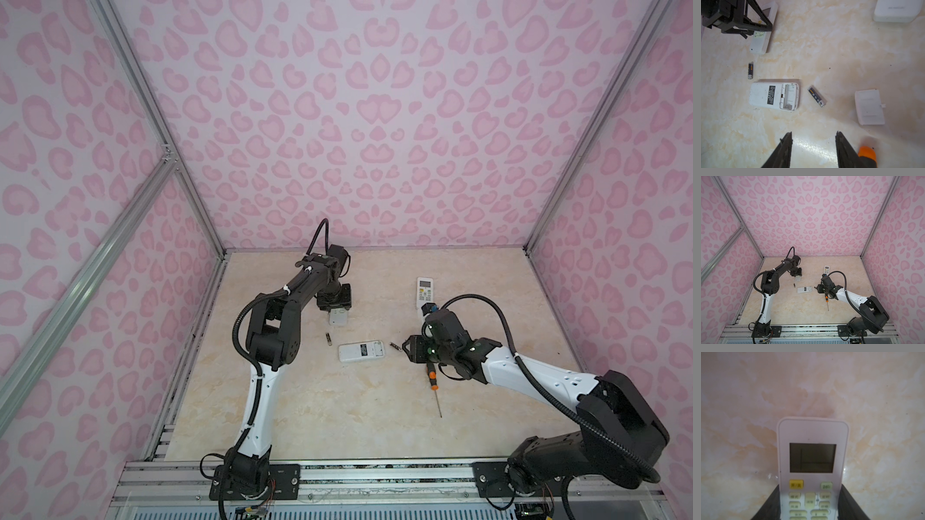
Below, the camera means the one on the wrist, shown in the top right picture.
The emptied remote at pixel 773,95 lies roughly 5.3 inches from the fingertips.
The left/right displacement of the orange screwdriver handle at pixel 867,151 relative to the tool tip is 2.9 inches right.
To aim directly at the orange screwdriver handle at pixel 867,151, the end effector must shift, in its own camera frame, down.
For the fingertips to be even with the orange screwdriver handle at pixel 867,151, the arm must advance 0.4 inches.
